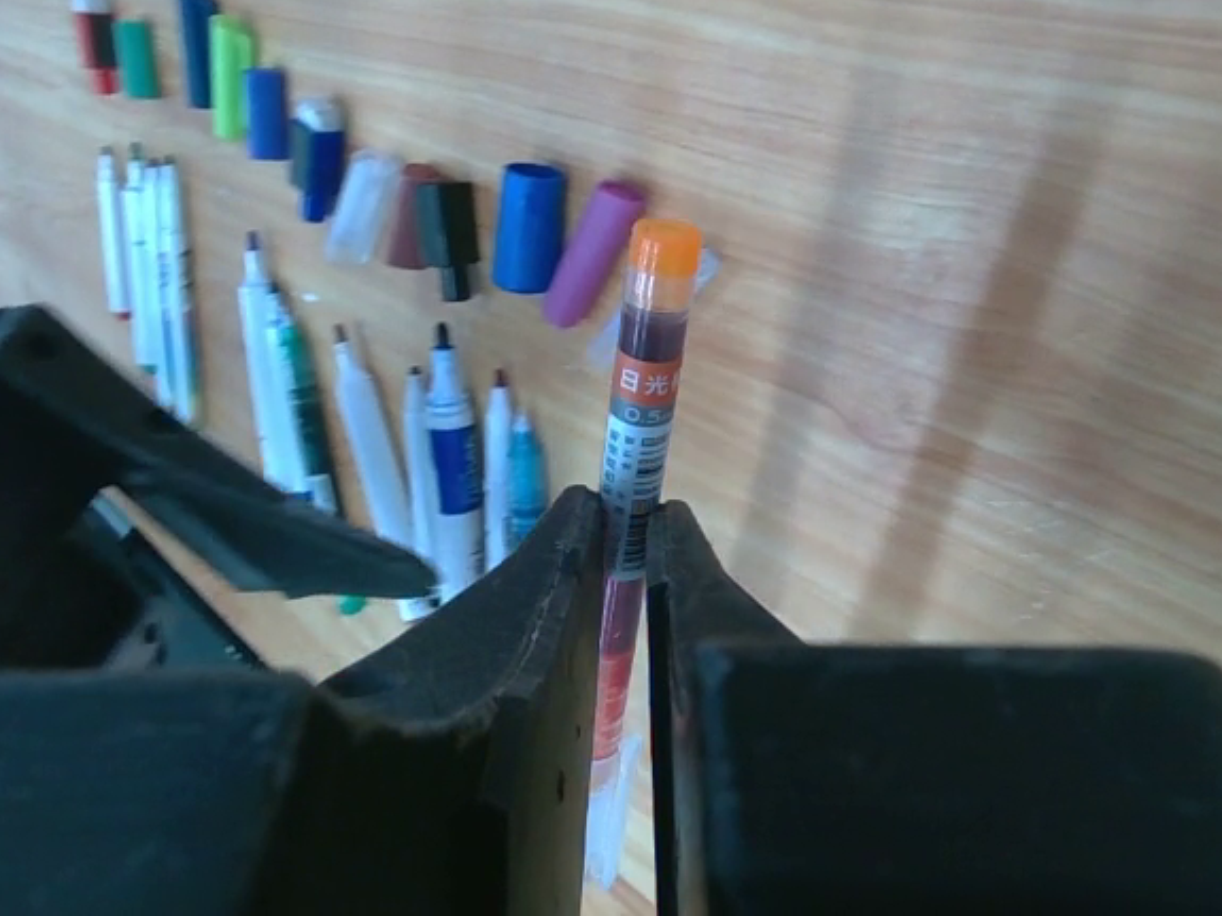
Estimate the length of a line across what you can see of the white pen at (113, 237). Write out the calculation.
True size ~ 8.3 cm
Edge pixels: (102, 147), (123, 318)
Size in pixels = sqrt((123 - 102)**2 + (318 - 147)**2) = 172 px
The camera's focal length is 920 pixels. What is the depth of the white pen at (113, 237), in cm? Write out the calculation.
Distance = focal length * true size / size in pixels = 920 * 8.3 / 172 = 44.4 cm
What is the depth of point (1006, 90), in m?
0.156
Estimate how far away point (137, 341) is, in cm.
43.4
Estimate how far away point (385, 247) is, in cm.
29.3
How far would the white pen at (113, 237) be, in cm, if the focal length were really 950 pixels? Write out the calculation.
Distance = focal length * true size / size in pixels = 950 * 8.3 / 172 = 45.8 cm
